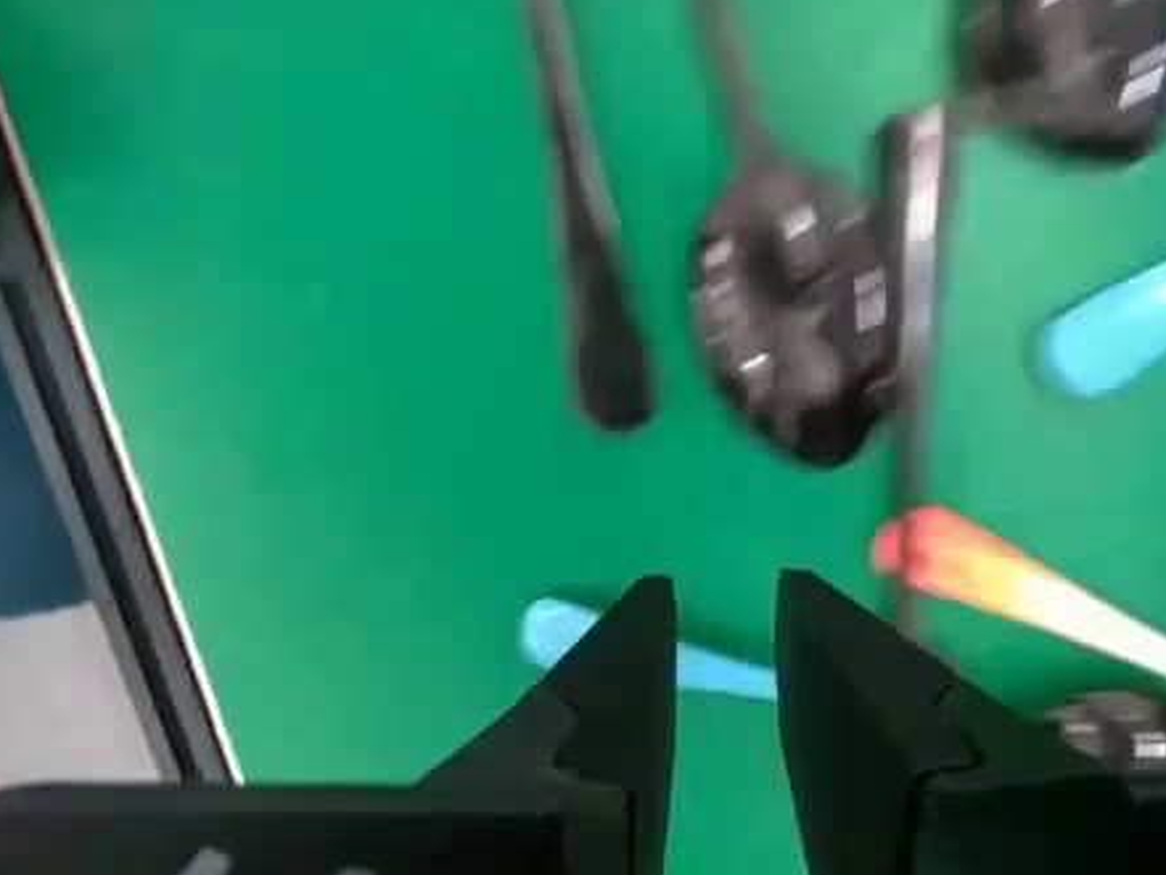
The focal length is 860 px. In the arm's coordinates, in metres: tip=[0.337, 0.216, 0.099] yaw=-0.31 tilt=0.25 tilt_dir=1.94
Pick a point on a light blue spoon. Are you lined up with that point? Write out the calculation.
Light blue spoon: pixel (712, 672)
Spot straight below the gripper: (740, 474)
Offset right in the image ≈ -0.005 m
Offset up in the image ≈ -0.052 m
Image right, in the arm's axes = (cos(yaw), sin(yaw)) = (cos(-0.31), sin(-0.31)) = (0.952, -0.305)
Image up, in the arm's axes = (-sin(yaw), cos(yaw)) = (0.305, 0.952)
Move = offset right × image right + offset up × image up = -0.005 × (0.952, -0.305) + (-0.052) × (0.305, 0.952) = (-0.021, -0.048) m
Goal = tip + move = (0.337, 0.216) + (-0.021, -0.048) = (0.316, 0.168) m
Distance to move = √((-0.021)² + (-0.048)²) = 0.052 m
Lined up (within 0.02 m)? 0.052 ≥ 0.02, so no
